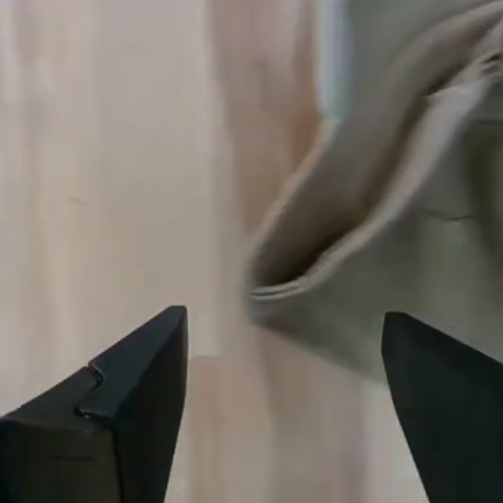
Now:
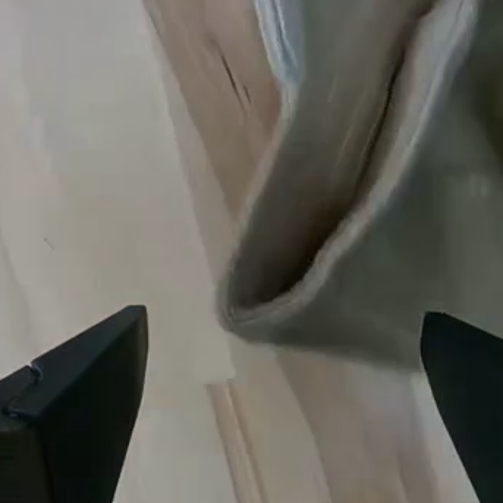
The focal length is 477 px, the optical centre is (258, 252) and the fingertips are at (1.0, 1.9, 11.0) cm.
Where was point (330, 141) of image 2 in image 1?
[348, 169]
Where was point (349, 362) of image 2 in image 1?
[316, 356]
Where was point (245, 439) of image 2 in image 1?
[214, 415]
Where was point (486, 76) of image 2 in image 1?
[478, 146]
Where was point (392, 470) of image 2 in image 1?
[334, 467]
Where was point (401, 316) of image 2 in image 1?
[368, 324]
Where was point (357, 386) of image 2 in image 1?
[319, 378]
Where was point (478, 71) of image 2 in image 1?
[473, 141]
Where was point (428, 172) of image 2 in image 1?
[420, 211]
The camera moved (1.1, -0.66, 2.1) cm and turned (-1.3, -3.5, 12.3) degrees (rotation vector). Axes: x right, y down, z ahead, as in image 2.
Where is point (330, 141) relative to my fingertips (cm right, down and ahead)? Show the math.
Match in image 1: (348, 169)
Lens distortion: small
Corrected for the turn = (348, 169) rotated by (1.3, 3.5, -12.3) degrees = (357, 136)
Shift in x = 357 - 330 = 27 px
Pixels from centre = 357 - 258 = 99 px
Depth = (focal length * move right - pixels from centre * move ahead) / shift = (477 * 1.1 - 99 * 2.1) / 27 = (524.7 - 207.9) / 27 = 316.8 / 27 = 11.7 cm
Right of the camera = (x - centre x) * depth / focal length = (330 - 258) * 11.7 / 477 = 1.8 cm
Down from the camera = (y - centre y) * depth / focal length = (141 - 252) * 11.7 / 477 = -2.7 cm
Offset = (right, down, depth) - fingertips = (1.8, -2.7, 11.7) - (1.0, 1.9, 11.0) = (0.8, -4.6, 0.7) cm
Between the fingers? no
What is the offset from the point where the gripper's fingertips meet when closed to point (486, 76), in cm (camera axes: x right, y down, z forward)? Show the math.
Match in image 1: (478, 146)
Lens distortion: small
Corrected for the turn = (478, 146) rotated by (1.3, 3.5, -12.3) degrees = (486, 82)
Shift in y = 82 - 76 = 6 px, too small to triangulate
Estimated depth ~ 13.8 cm
Right of the camera = (x - centre x) * depth / focal length = (486 - 258) * 13.8 / 477 = 6.6 cm
Down from the camera = (y - centre y) * depth / focal length = (76 - 252) * 13.8 / 477 = -5.1 cm
Offset = (right, down, depth) - fingertips = (6.6, -5.1, 13.8) - (1.0, 1.9, 11.0) = (5.6, -7.0, 2.8) cm
Between the fingers? no
